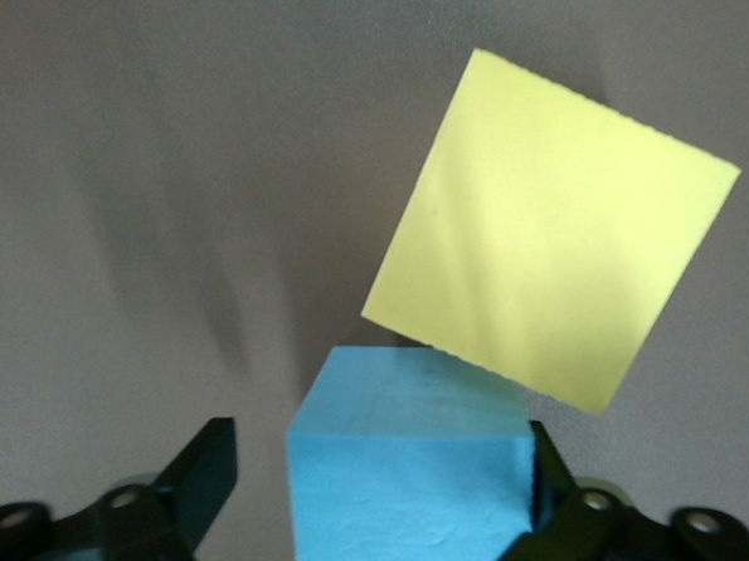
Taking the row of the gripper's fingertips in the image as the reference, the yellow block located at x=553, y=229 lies above it.
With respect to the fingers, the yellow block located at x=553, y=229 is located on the right.
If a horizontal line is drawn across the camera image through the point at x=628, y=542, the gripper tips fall above it.
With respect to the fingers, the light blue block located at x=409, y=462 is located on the right.
